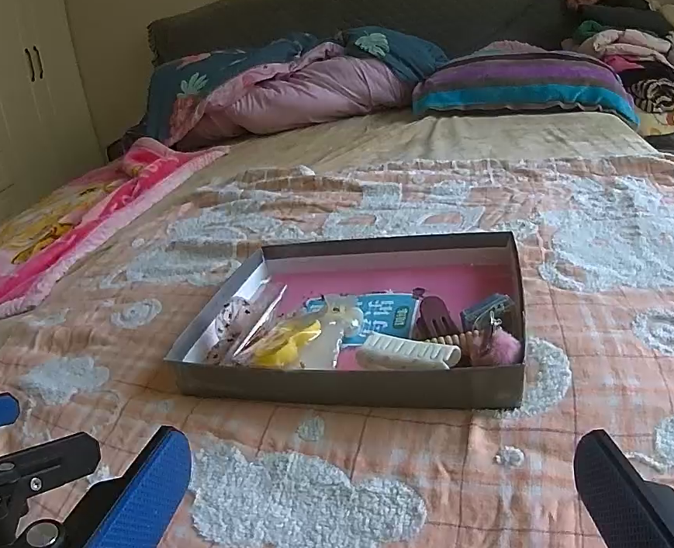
* **nearest to cam (point x=537, y=146|point x=104, y=14):** point x=537, y=146
* **measured depth of point x=386, y=540 (centimetres):** 26
* **estimated depth of point x=263, y=475 (centimetres):** 32
* **point x=334, y=525 depth (from camera) (centimetres):** 27
* **d(point x=386, y=540, point x=263, y=475) (centimetres):** 11
* **viewer distance to point x=527, y=179 (centimetres):** 73
* **measured depth of point x=547, y=36 (centimetres):** 176
